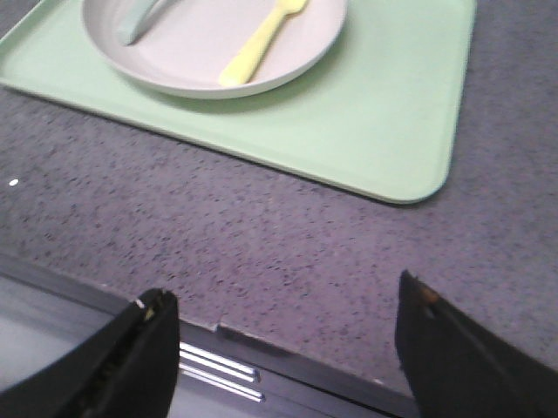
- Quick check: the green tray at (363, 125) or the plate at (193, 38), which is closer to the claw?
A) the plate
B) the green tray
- B
